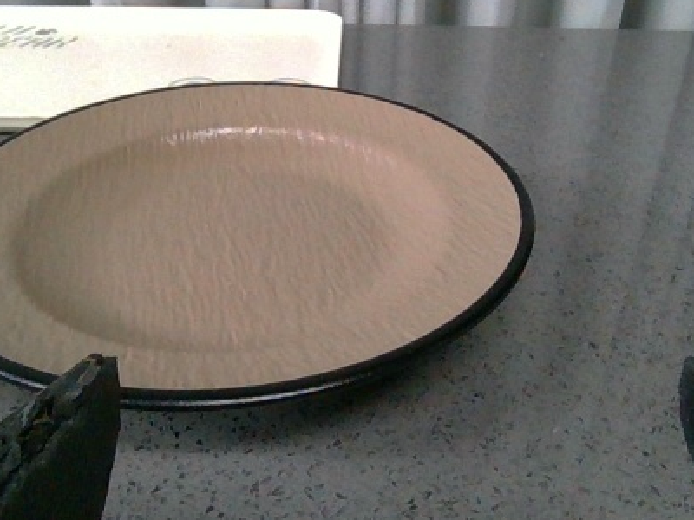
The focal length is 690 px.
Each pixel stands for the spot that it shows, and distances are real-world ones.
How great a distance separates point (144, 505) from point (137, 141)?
17.5cm

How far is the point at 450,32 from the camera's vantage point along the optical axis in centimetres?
62.0

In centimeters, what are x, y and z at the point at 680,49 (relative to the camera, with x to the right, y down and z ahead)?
(29.1, -18.4, 59.7)

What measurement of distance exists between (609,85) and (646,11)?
0.640ft

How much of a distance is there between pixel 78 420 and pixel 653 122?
0.448m

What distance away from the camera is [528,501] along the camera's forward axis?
0.204 metres

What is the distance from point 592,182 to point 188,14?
16.05 inches

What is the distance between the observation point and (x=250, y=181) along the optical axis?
1.042 ft

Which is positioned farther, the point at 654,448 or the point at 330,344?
the point at 654,448

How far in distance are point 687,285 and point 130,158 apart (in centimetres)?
25.0

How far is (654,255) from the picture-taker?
317mm

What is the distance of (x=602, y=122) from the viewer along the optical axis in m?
0.450

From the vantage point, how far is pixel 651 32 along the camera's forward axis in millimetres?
642

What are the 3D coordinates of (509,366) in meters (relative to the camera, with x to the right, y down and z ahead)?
(0.058, 0.038, 0.251)

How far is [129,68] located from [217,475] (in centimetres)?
39.8

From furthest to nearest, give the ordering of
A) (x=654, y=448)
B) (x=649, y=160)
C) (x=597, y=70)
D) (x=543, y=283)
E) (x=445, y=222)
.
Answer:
1. (x=597, y=70)
2. (x=649, y=160)
3. (x=543, y=283)
4. (x=445, y=222)
5. (x=654, y=448)

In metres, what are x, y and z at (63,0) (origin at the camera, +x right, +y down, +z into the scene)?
(-0.283, -0.259, 0.666)

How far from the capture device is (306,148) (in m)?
0.327

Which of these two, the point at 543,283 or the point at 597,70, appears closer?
the point at 543,283

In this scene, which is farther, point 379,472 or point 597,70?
point 597,70

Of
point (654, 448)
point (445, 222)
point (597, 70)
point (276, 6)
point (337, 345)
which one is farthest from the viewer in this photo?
point (276, 6)

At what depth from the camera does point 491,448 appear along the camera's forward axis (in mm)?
220

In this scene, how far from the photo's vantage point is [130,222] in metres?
0.284
